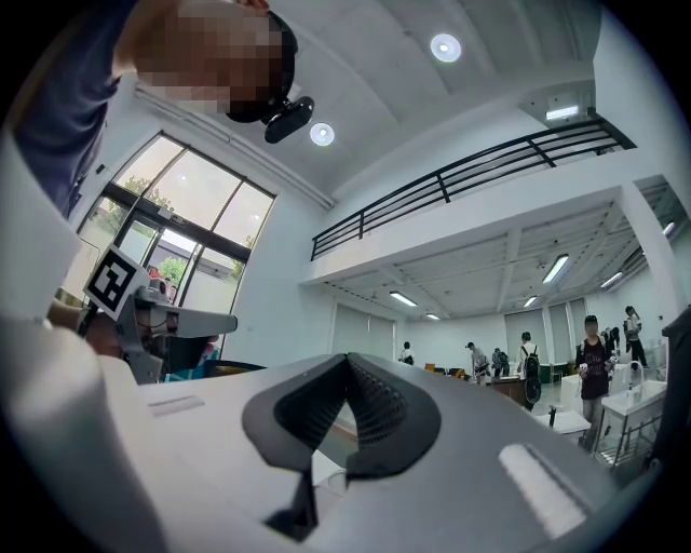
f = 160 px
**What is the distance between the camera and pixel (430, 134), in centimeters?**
Depth: 233.7cm.

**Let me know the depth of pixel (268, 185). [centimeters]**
Its depth is about 353.3cm.

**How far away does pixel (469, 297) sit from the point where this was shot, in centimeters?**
About 360.6cm from the camera.

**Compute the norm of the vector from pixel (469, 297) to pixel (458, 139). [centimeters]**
That's roughly 355.3cm.

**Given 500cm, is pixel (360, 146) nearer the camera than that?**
yep

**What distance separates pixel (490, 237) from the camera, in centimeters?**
170.5cm from the camera.

